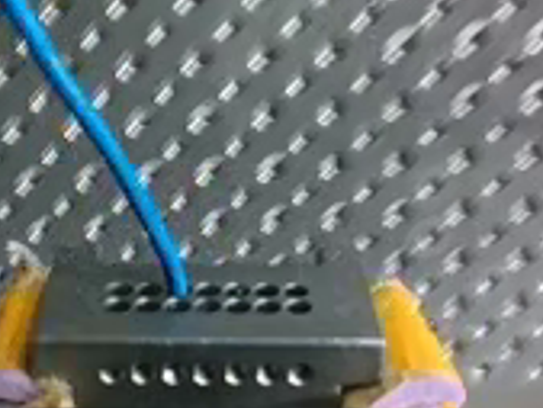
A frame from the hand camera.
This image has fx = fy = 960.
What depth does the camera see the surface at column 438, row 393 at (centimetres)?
12.3 cm
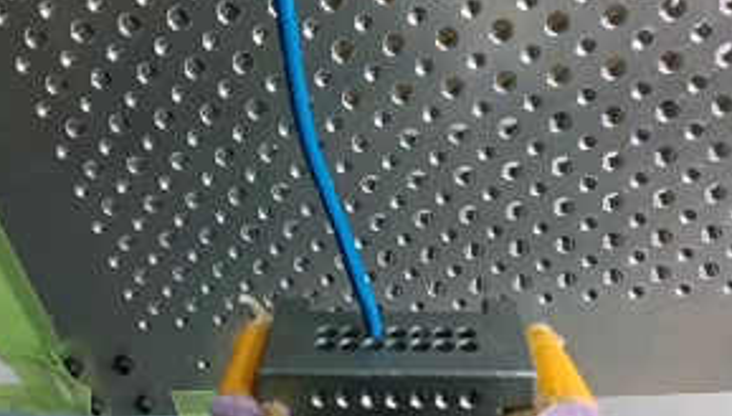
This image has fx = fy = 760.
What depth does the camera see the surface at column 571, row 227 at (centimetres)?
32.6 cm
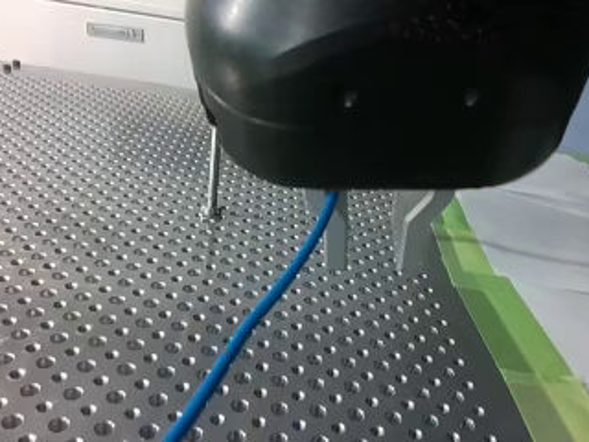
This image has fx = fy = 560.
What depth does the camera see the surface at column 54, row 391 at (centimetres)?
27.6 cm
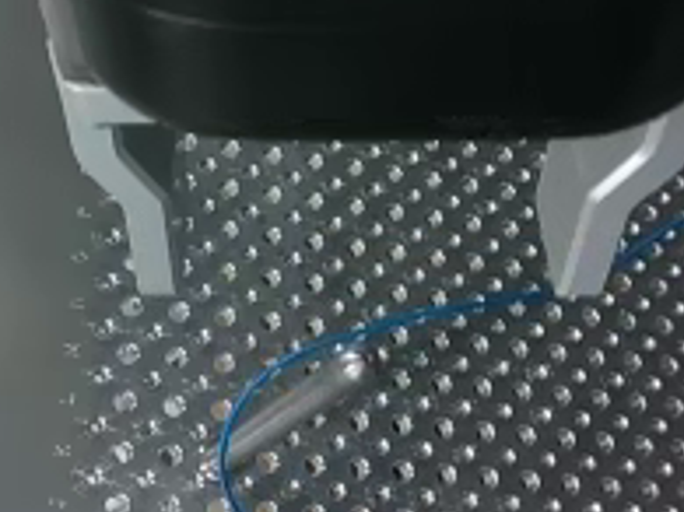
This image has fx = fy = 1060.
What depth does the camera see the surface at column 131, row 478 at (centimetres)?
41.4 cm
